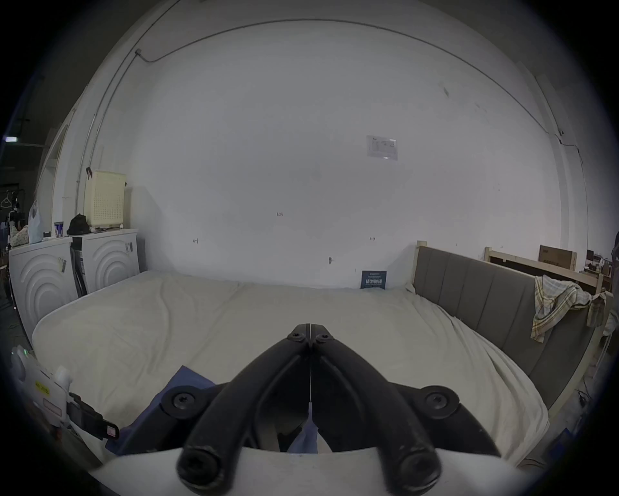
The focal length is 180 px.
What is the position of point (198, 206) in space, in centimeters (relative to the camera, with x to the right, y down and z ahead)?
(-80.9, -30.8, 116.2)

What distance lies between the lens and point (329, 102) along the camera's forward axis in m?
1.04

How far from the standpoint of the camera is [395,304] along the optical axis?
86.2 cm

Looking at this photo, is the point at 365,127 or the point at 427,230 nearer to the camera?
the point at 365,127

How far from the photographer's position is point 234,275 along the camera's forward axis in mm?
1215

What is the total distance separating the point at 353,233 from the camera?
1.17m

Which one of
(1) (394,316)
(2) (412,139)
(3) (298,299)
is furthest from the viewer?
(2) (412,139)

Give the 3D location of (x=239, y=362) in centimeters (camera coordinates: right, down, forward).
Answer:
(-20.7, 33.5, 44.7)

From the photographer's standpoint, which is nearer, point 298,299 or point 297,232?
point 298,299

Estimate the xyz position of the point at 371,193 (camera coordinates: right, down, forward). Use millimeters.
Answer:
(408, -363, 1131)

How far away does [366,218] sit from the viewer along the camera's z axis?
1.15 meters

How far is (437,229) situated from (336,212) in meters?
0.79

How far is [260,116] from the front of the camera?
106.7cm

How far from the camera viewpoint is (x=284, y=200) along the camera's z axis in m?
1.15

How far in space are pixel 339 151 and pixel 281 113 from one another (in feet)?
1.66

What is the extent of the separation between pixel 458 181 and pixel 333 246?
46.33 inches

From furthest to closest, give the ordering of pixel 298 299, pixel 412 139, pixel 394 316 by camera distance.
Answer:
pixel 412 139
pixel 298 299
pixel 394 316

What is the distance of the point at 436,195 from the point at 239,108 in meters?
1.62

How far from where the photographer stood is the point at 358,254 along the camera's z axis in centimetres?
118.3

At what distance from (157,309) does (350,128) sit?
154.2 centimetres

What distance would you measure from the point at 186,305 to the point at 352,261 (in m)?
1.01

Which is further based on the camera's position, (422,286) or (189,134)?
(189,134)

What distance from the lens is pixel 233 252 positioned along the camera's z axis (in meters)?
1.20
